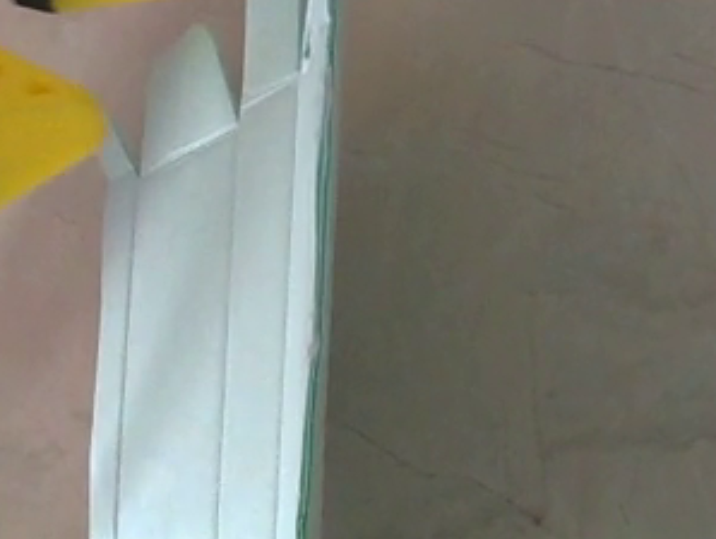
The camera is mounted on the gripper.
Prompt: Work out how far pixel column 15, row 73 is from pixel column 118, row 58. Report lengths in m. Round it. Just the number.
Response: 0.22

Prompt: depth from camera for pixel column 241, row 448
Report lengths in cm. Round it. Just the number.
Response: 31

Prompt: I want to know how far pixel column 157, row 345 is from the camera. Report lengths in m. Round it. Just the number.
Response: 0.36

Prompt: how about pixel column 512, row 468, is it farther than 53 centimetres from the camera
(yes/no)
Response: no

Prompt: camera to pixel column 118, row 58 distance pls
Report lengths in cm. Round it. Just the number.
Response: 42

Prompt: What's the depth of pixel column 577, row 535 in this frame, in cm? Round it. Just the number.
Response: 23

